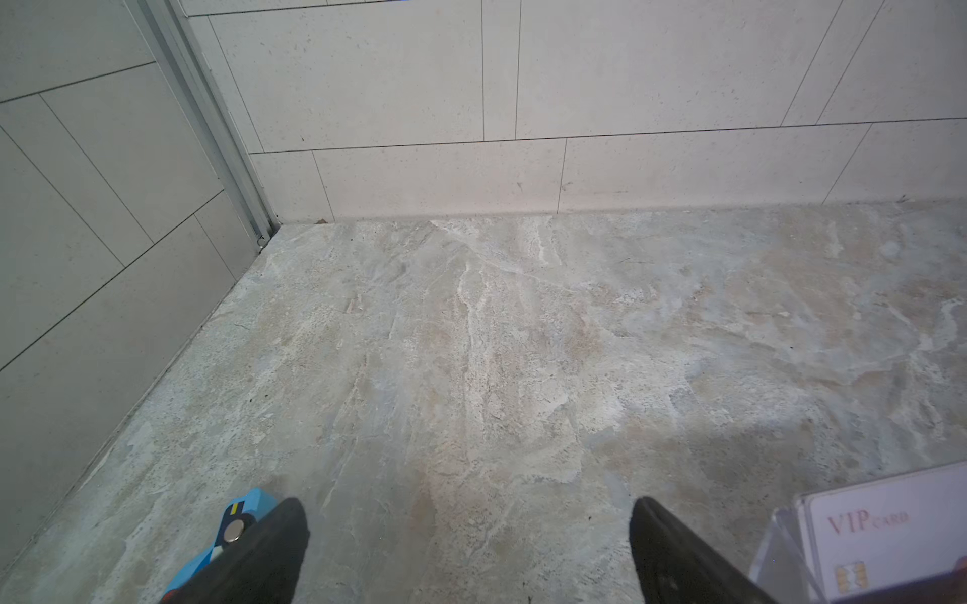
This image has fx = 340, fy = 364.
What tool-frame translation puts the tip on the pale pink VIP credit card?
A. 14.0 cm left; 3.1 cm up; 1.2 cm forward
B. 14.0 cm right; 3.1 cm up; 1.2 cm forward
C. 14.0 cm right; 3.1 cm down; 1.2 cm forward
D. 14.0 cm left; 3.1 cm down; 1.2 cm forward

C.

